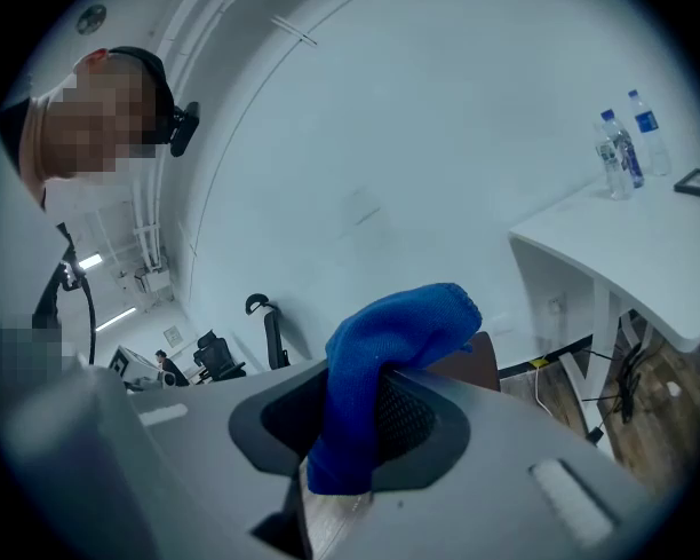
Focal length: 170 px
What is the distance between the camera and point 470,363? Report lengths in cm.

52.5 cm.

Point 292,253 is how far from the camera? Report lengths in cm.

102.0 cm.

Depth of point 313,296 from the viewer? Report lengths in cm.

107.4 cm.

